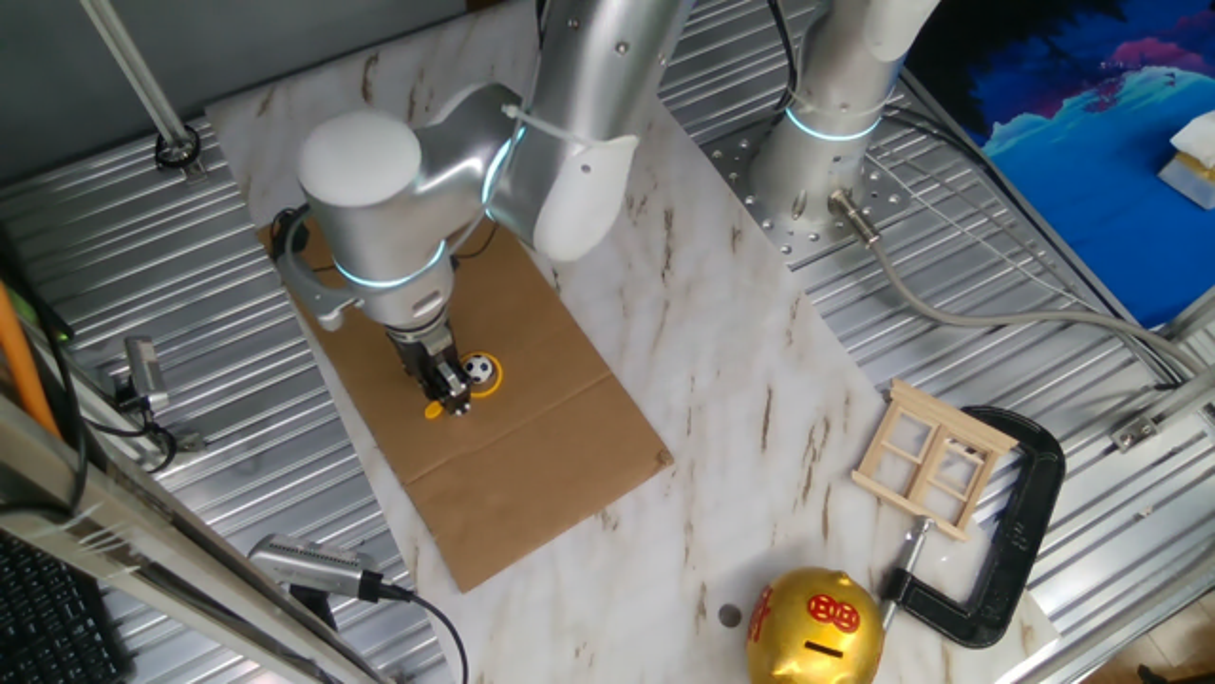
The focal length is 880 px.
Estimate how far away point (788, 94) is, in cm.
108.1
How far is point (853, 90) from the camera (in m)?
1.004
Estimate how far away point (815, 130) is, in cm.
107.3
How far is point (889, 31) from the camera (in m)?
0.915
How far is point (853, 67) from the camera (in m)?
0.976
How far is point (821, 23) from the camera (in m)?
0.982
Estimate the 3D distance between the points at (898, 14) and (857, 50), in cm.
7.0
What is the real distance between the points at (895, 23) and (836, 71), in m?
0.096
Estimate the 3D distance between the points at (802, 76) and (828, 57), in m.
0.054
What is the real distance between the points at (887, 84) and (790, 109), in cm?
12.1
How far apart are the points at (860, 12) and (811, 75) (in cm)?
11.8
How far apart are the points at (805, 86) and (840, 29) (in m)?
0.095
